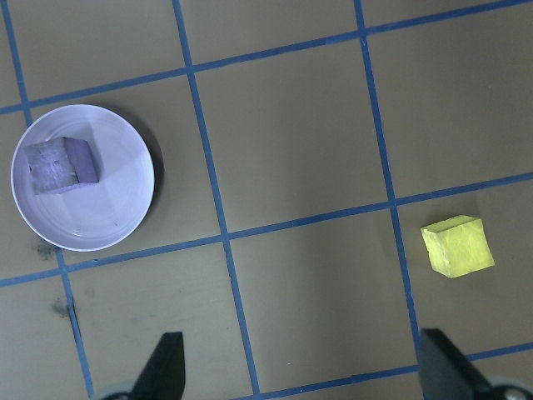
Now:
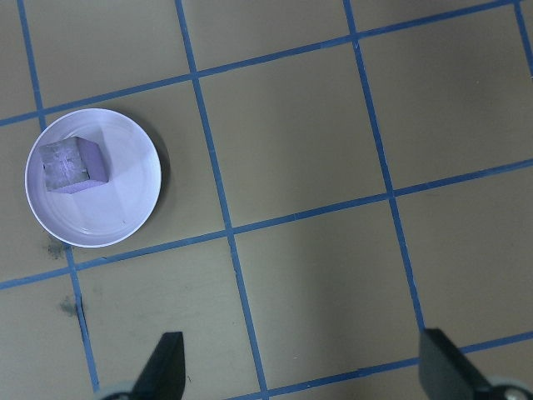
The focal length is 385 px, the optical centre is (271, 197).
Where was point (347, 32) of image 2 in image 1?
[355, 28]
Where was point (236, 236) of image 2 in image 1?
[231, 241]
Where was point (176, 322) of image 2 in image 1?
[170, 327]
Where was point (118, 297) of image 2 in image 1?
[111, 300]
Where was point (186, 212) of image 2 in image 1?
[181, 216]
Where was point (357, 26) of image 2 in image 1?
[366, 21]
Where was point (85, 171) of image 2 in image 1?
[74, 174]
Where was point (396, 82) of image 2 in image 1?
[404, 84]
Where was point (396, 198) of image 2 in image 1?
[398, 207]
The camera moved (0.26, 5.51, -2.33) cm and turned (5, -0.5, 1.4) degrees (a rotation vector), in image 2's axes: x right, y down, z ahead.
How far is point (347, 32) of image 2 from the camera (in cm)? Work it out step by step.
In image 1: (355, 28)
Lens distortion: small
Corrected for the turn = (355, 28) rotated by (-5, 0.5, -1.4) degrees = (352, 64)
Disparity in y = 64 - 32 = 32 px
Pixels from centre = 64 - 197 = -133 px
Depth = (focal length * move down - pixels from centre * move ahead) / disparity = (385 * 5.51 - (-133) * (-2.33)) / 32 = (2121.35 - 309.89) / 32 = 1811.46 / 32 = 56.6 cm
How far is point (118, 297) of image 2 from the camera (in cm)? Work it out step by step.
In image 1: (111, 300)
Lens distortion: small
Corrected for the turn = (111, 300) rotated by (-5, 0.5, -1.4) degrees = (114, 340)
Disparity in y = 340 - 297 = 43 px
Pixels from centre = 340 - 197 = 143 px
Depth = (focal length * move down - pixels from centre * move ahead) / disparity = (385 * 5.51 - 143 * (-2.33)) / 43 = (2121.35 - (-333.19)) / 43 = 2454.54 / 43 = 57.1 cm
